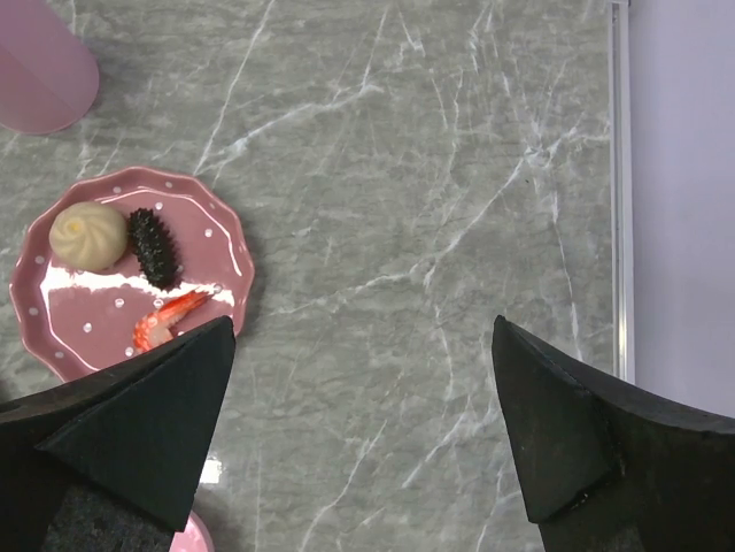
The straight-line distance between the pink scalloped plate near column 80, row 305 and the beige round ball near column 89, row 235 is 2.6 inches.
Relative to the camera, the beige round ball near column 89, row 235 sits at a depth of 14.2 inches.
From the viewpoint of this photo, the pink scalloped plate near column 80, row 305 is 15.0 inches away.
